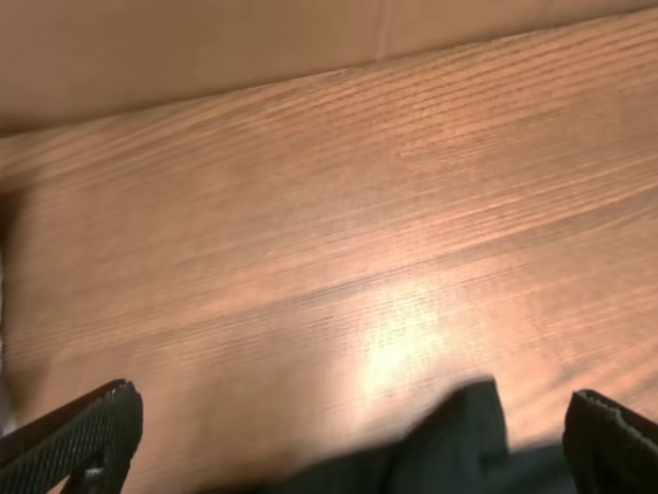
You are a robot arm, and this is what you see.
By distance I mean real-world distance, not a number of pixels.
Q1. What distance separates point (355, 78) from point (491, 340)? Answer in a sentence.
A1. Point (355, 78) and point (491, 340) sit about 21.9 cm from each other.

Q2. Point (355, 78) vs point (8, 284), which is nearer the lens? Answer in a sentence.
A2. Depth-wise, of point (355, 78) and point (8, 284), the nearer is point (8, 284).

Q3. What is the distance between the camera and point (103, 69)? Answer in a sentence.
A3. Seen from the camera, point (103, 69) lies at a depth of 29.0 cm.

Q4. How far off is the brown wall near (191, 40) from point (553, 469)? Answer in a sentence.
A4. The direct distance between point (553, 469) and the brown wall near (191, 40) works out to 34.3 cm.

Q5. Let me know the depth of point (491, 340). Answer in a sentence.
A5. Point (491, 340) lies at roughly 28.3 cm from the camera.

